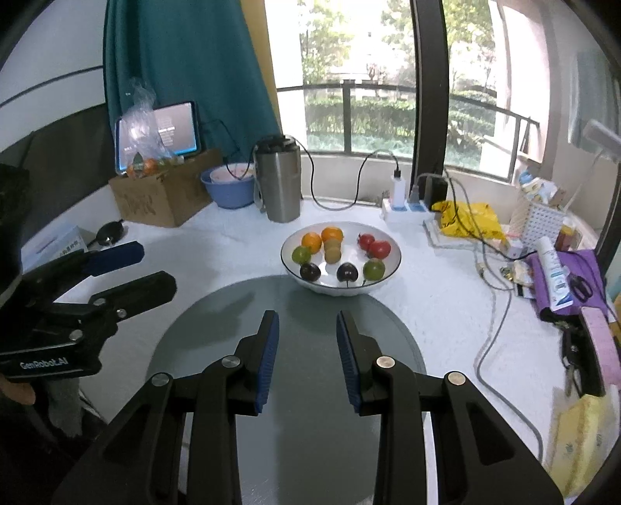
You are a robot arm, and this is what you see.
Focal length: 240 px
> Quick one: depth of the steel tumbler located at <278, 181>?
44.0 cm
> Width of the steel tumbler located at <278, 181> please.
9.2 cm
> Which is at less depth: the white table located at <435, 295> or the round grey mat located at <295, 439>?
the round grey mat
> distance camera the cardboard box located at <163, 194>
44.1 cm
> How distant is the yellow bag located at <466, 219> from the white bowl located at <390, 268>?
18.5 cm
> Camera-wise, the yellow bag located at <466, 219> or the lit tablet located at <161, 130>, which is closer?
the yellow bag
